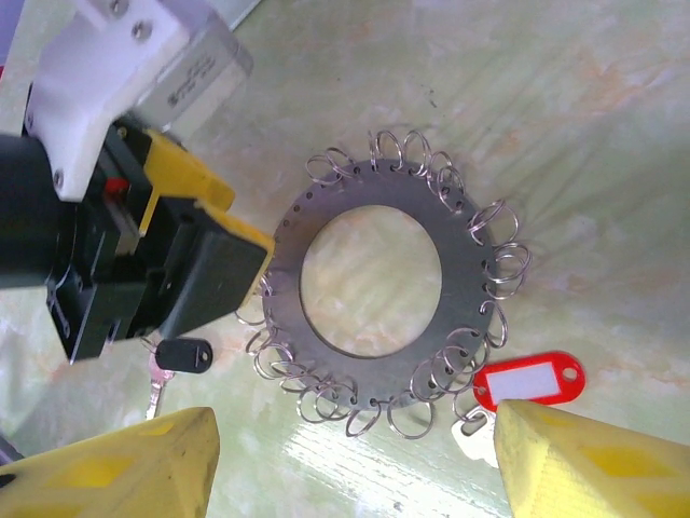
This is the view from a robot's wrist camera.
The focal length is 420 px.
### Shifting the gripper to the camera's right: is that moving closer to the red-tagged key near (528, 380)?
yes

### In image terms, which way, right or left, should the gripper shift to go from the black-headed key near (183, 354) over to the red-tagged key near (528, 380)?
right

### If the black-headed key near (183, 354) swapped spots with whatever lies at the centre of the frame, would the centre item head left or right?
left

